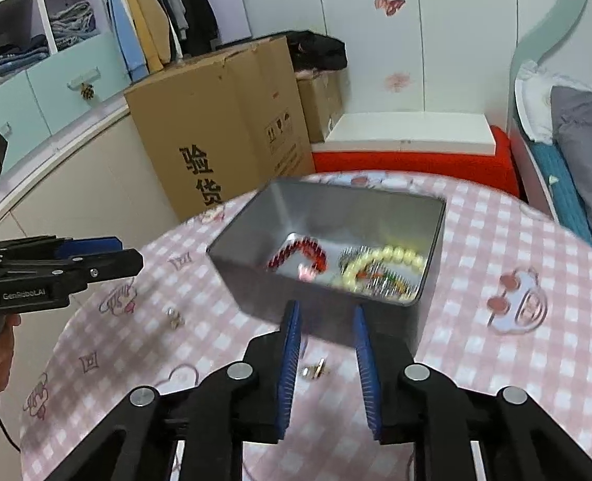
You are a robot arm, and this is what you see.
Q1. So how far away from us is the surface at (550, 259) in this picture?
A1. I'd say 21.0cm.

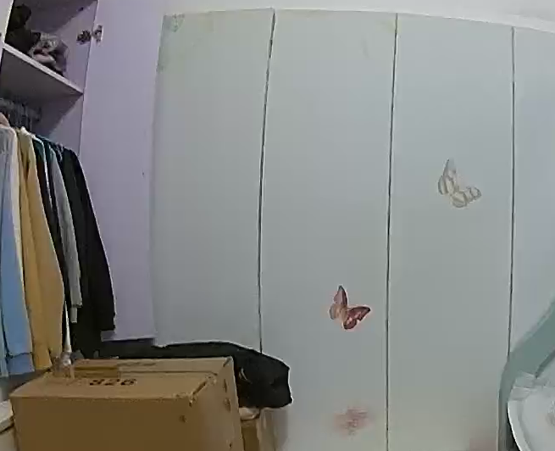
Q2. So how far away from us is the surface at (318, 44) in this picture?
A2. I'd say 162.6cm.

